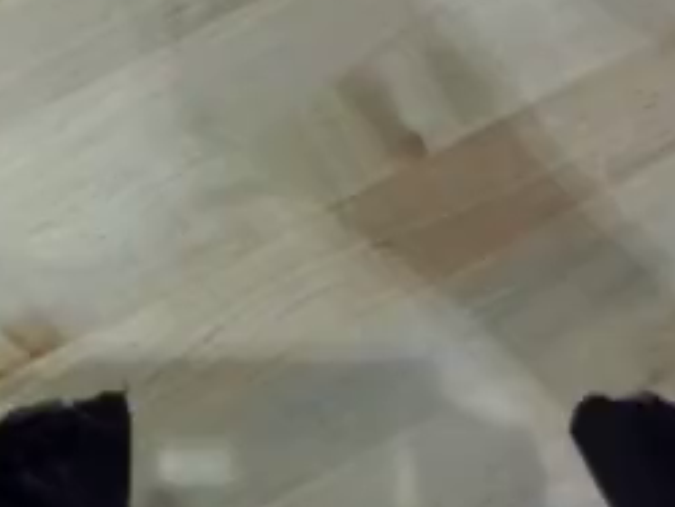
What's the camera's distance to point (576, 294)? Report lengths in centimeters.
41.8 centimeters.

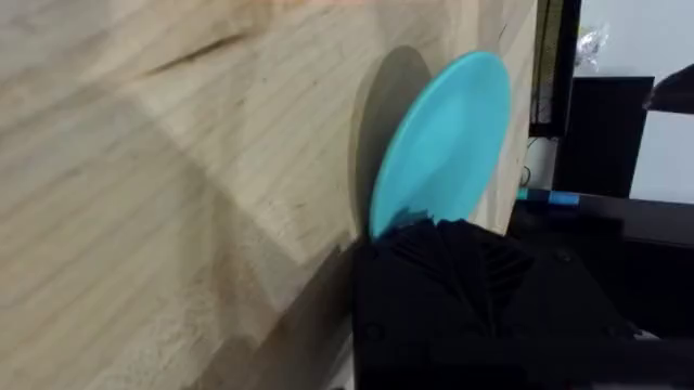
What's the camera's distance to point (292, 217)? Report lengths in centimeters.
12.6 centimeters.

